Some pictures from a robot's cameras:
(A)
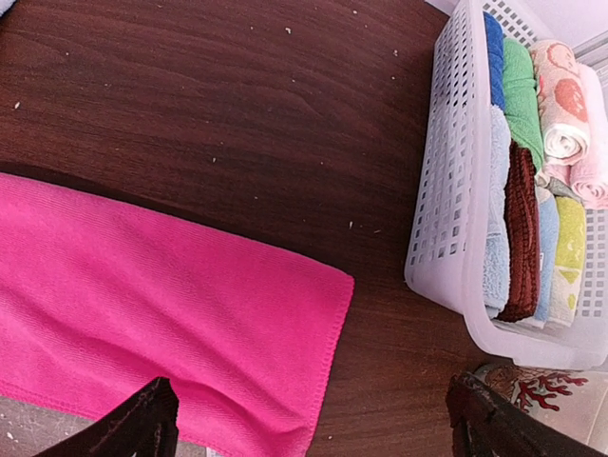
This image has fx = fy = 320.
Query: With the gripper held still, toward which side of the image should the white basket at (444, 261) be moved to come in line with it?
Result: left
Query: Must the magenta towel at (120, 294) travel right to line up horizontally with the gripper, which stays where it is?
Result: Yes
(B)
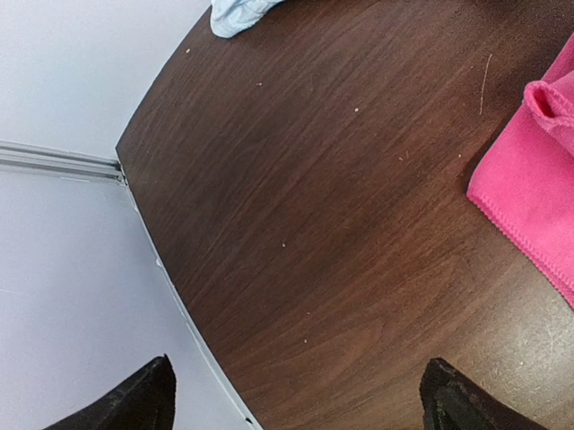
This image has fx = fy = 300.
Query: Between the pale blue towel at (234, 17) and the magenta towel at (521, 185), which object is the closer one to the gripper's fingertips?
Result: magenta towel
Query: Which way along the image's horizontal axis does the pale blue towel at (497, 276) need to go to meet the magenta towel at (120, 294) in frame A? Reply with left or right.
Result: left
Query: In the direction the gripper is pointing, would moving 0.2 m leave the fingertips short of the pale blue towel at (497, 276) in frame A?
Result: No
